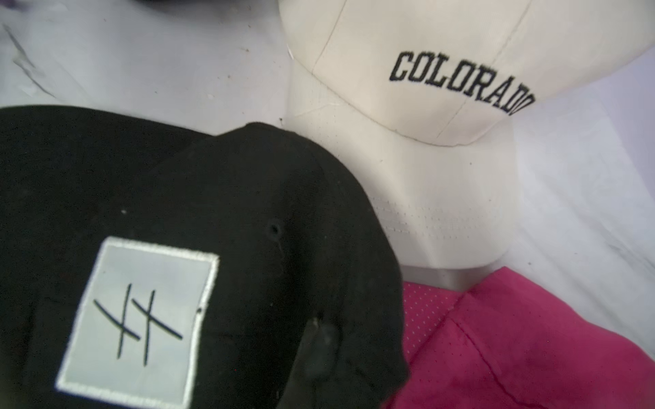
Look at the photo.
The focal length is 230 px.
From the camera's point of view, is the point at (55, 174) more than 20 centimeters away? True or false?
False.
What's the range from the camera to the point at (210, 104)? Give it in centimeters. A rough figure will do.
It's 15 centimeters away.
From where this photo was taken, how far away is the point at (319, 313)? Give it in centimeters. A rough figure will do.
I'd say 8 centimeters.
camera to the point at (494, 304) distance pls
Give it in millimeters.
Maybe 131 millimeters.
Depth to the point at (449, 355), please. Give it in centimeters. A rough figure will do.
The depth is 12 centimeters.
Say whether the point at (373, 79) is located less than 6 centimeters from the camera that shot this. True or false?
False.
